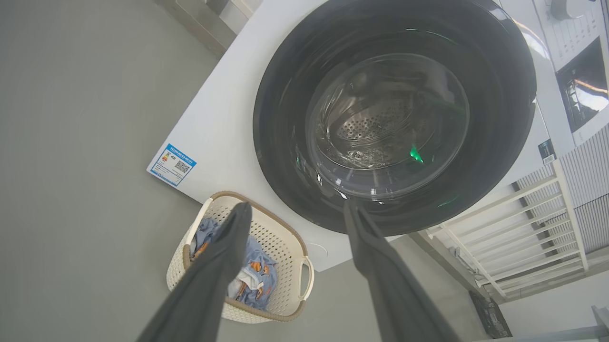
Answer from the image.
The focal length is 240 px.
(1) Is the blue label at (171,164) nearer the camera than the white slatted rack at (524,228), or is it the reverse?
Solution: blue label
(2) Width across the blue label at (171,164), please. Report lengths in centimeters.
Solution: 6.6
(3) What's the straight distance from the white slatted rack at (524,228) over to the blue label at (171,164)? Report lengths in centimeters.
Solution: 209.9
